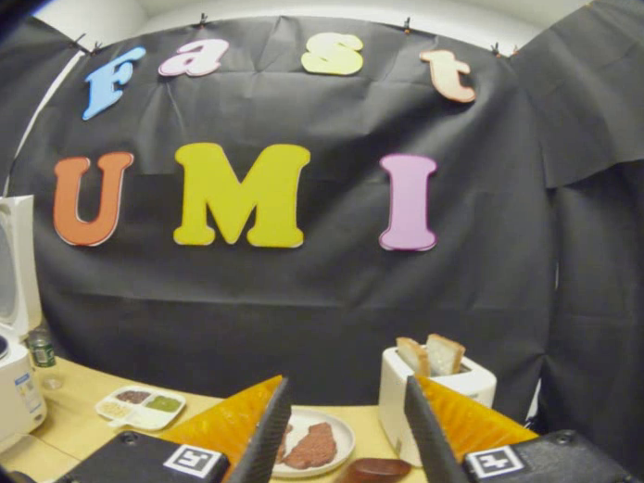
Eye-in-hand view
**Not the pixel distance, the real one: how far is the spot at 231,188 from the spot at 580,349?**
Between the spot at 231,188 and the spot at 580,349, the distance is 106 cm.

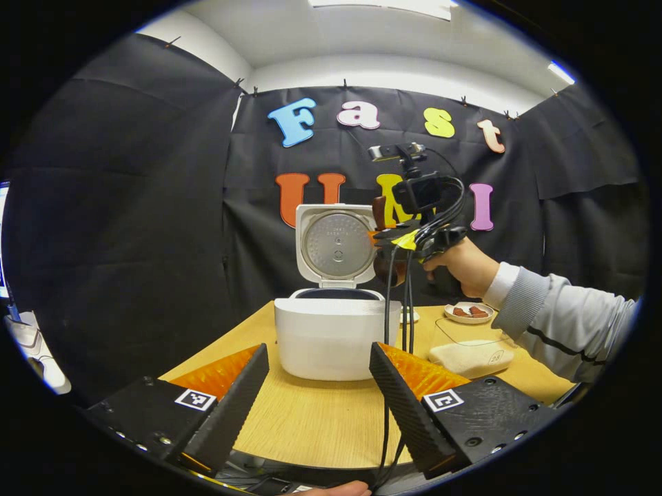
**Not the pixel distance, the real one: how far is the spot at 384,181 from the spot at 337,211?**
Between the spot at 384,181 and the spot at 337,211, the distance is 50 cm.

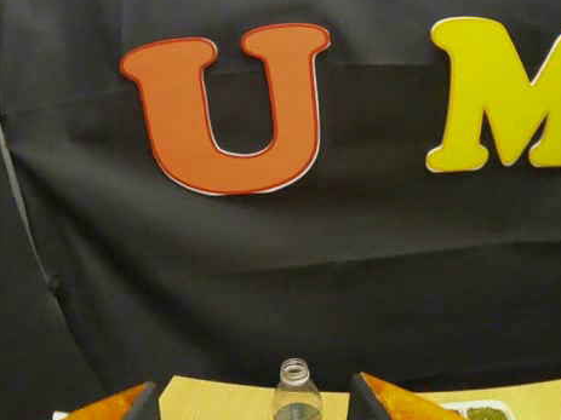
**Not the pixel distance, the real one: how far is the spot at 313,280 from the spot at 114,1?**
Between the spot at 313,280 and the spot at 114,1, the distance is 61 cm.

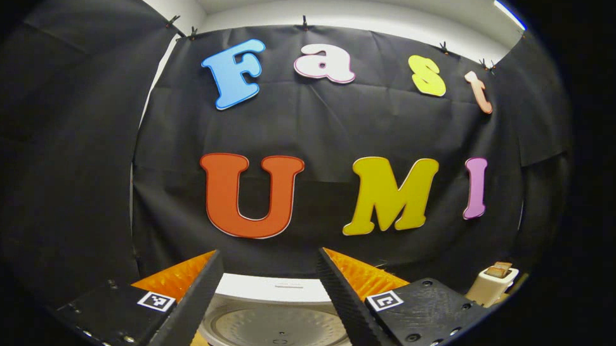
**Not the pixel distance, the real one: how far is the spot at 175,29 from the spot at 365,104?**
Between the spot at 175,29 and the spot at 365,104, the distance is 90 cm.

